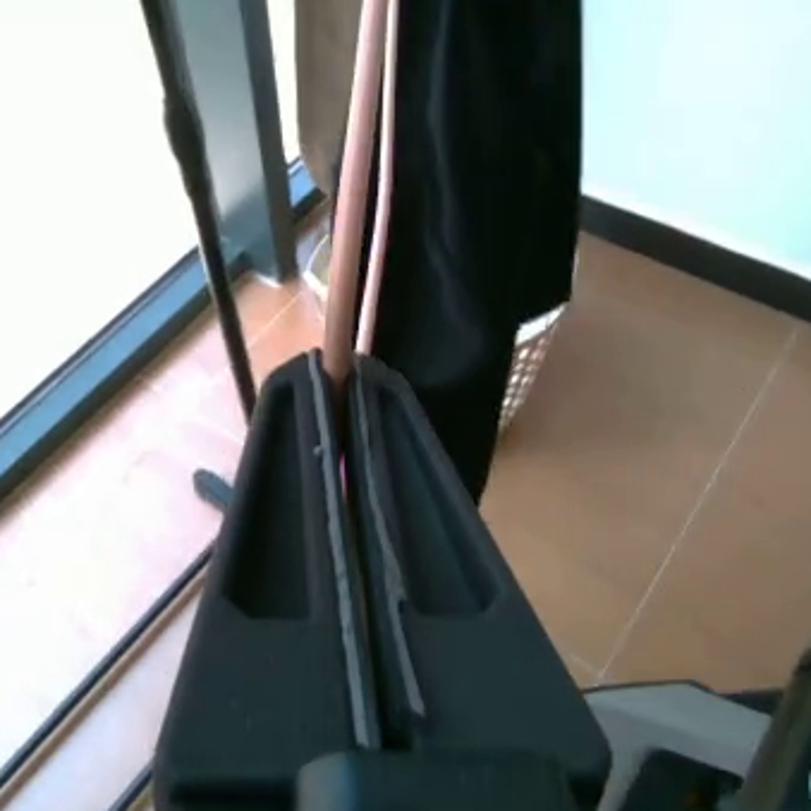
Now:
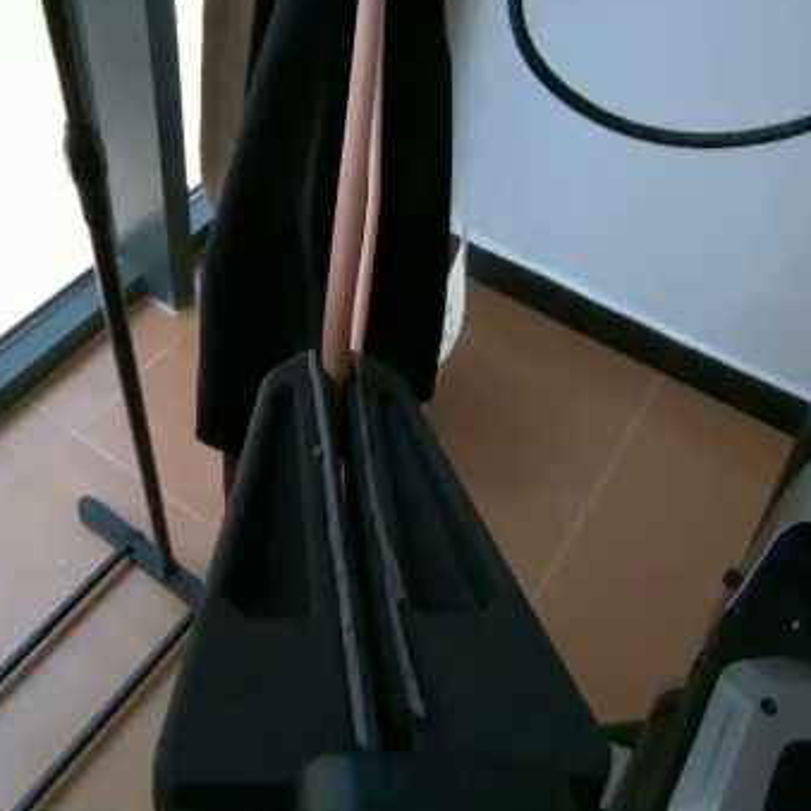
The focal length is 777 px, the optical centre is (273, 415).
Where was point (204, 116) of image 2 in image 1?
[300, 86]
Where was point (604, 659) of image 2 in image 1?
[742, 623]
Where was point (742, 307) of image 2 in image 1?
out of view
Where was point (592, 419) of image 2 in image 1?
[722, 372]
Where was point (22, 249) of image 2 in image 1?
[130, 232]
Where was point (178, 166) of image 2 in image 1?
[274, 139]
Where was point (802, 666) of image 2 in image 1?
out of view
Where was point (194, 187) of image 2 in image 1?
[293, 159]
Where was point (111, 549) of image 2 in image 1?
[227, 518]
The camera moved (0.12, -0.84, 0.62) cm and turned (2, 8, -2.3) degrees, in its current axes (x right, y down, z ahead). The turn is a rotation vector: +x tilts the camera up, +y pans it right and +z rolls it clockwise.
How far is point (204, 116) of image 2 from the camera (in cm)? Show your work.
Match in image 1: (300, 86)
Lens distortion: small
Without the rotation = (300, 86) rotated by (-2, -8, 2.3) degrees = (204, 116)
Parallax in x = 204 - 204 = 0 px, too small to triangulate
Depth ~ 146.0 cm
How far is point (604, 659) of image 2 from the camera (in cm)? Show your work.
Match in image 1: (742, 623)
Lens distortion: small
Without the rotation = (742, 623) rotated by (-2, -8, 2.3) degrees = (600, 652)
Parallax in y = 652 - 659 = -7 px, too small to triangulate
Depth ~ 121.4 cm
